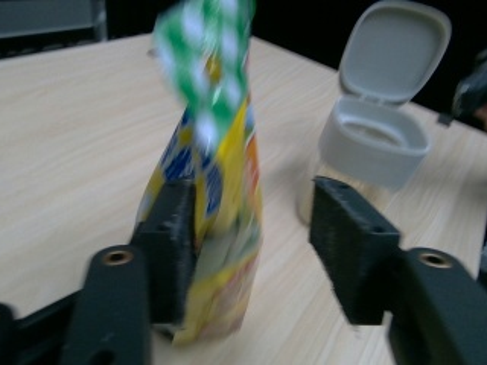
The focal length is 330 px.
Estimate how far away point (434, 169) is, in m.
0.424
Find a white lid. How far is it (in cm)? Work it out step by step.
Pixel: (396, 46)
Edges: (352, 34), (435, 67)
Size in the image = √((435 - 352)² + (67 - 34)²) = 89 px
True size ≈ 7.5 cm
Distance = focal length · true size / size in the image = 330 · 7.5 / 89 = 27.8 cm
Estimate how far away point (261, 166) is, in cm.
36.4
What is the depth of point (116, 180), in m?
0.311
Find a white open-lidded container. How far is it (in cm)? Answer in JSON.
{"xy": [376, 128], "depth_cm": 29.4}
